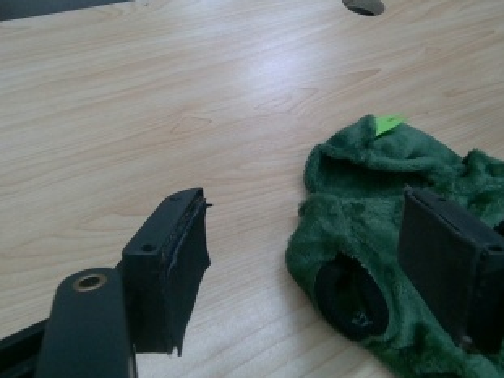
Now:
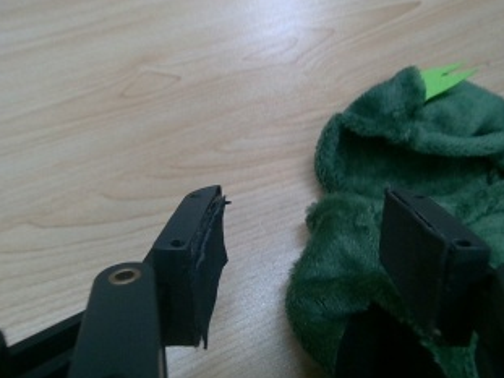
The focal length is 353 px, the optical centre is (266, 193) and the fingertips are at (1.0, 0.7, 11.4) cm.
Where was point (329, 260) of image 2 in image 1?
[312, 232]
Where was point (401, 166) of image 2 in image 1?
[363, 179]
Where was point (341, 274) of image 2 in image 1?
[319, 240]
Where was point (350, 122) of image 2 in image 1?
[327, 149]
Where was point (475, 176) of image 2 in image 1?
[411, 185]
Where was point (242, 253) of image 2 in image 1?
[256, 234]
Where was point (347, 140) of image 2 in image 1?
[325, 162]
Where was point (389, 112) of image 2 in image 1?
[352, 144]
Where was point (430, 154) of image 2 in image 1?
[379, 171]
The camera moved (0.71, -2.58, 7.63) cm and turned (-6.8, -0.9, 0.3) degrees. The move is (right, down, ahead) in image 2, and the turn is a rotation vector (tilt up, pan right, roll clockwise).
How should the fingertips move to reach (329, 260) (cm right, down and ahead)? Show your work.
Same point in image 1: (312, 232)
Lens distortion: small
Without the rotation = (312, 232) rotated by (6.8, 0.9, -0.3) degrees = (317, 190)
Disparity in y = 190 - 260 = -70 px
Pixels from centre = 190 - 193 = -3 px
Depth = (focal length · move down - pixels from centre · move ahead) / disparity = (353 · (-2.58) - (-3) · 7.63) / (-70) = (-910.74 - (-22.89)) / (-70) = -887.85 / (-70) = 12.7 cm
Right of the camera = (x - centre x) · depth / focal length = (329 - 266) · 12.7 / 353 = 2.3 cm
Down from the camera = (y - centre y) · depth / focal length = (260 - 193) · 12.7 / 353 = 2.4 cm
Offset = (right, down, depth) - fingertips = (2.3, 2.4, 12.7) - (1.0, 0.7, 11.4) = (1.3, 1.7, 1.3) cm
Between the fingers? no
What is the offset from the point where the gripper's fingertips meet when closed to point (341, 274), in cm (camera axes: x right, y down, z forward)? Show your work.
Same point in image 1: (319, 240)
Lens distortion: small
Without the rotation = (319, 240) rotated by (6.8, 0.9, -0.3) degrees = (324, 198)
Disparity in y = 198 - 274 = -76 px
Pixels from centre = 198 - 193 = 5 px
Depth = (focal length · move down - pixels from centre · move ahead) / disparity = (353 · (-2.58) - 5 · 7.63) / (-76) = (-910.74 - 38.15) / (-76) = -948.89 / (-76) = 12.5 cm
Right of the camera = (x - centre x) · depth / focal length = (341 - 266) · 12.5 / 353 = 2.7 cm
Down from the camera = (y - centre y) · depth / focal length = (274 - 193) · 12.5 / 353 = 2.9 cm
Offset = (right, down, depth) - fingertips = (2.7, 2.9, 12.5) - (1.0, 0.7, 11.4) = (1.7, 2.2, 1.1) cm
Between the fingers? no
